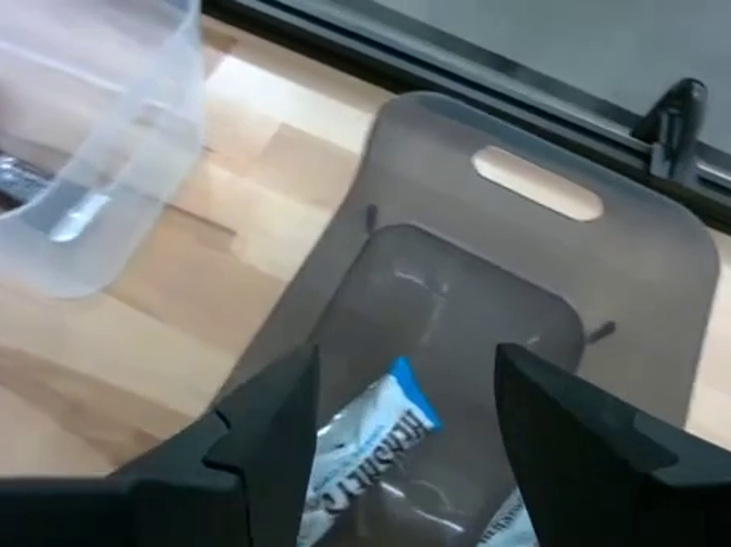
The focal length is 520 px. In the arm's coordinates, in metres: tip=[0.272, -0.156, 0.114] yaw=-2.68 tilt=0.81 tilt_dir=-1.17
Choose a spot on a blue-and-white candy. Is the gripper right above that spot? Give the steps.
Blue-and-white candy: pixel (366, 439)
Spot straight below the gripper: (383, 447)
Gap right in the image ≈ -0.007 m
Gap up in the image ≈ 0.004 m
Image right, in the arm's axes = (cos(yaw), sin(yaw)) = (cos(-2.68), sin(-2.68)) = (-0.895, -0.445)
Image up, in the arm's axes = (-sin(yaw), cos(yaw)) = (0.445, -0.895)
Move = gap right × image right + gap up × image up = -0.007 × (-0.895, -0.445) + 0.004 × (0.445, -0.895) = (0.008, 0.000) m
Target = tip + move = (0.272, -0.156) + (0.008, 0.000) = (0.280, -0.156) m
Length of the move = √(0.008² + 0.000²) = 0.008 m
Lined up (within 0.02 m)? 0.008 < 0.02, so yes
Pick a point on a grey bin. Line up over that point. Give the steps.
Grey bin: pixel (541, 273)
Spot straight below the gripper: (383, 447)
Gap right in the image ≈ 0.080 m
Gap up in the image ≈ 0.084 m
Image right, in the arm's axes = (cos(yaw), sin(yaw)) = (cos(-2.68), sin(-2.68)) = (-0.895, -0.445)
Image up, in the arm's axes = (-sin(yaw), cos(yaw)) = (0.445, -0.895)
Move = gap right × image right + gap up × image up = 0.080 × (-0.895, -0.445) + 0.084 × (0.445, -0.895) = (-0.034, -0.111) m
Target = tip + move = (0.272, -0.156) + (-0.034, -0.111) = (0.238, -0.267) m
Length of the move = √((-0.034)² + (-0.111)²) = 0.116 m
Lined up to begin with (within 0.02 m)? 0.116 ≥ 0.02, so no
